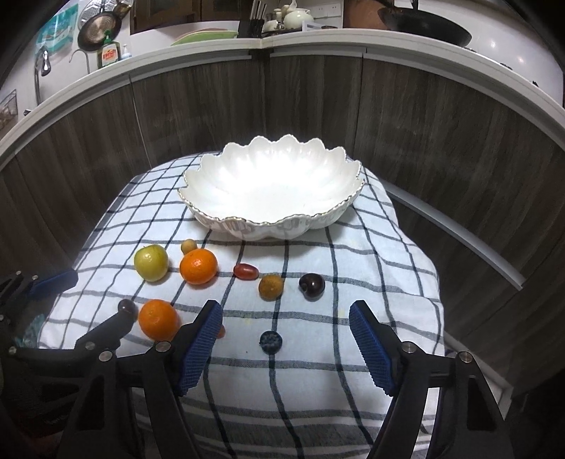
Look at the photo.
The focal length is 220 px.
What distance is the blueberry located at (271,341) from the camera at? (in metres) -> 0.187 metres.
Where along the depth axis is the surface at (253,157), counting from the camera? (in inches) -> 16.5 inches.
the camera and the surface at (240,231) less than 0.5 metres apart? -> Yes.
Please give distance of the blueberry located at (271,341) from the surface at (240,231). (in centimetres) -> 12.6 centimetres.
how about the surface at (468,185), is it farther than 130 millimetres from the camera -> Yes.
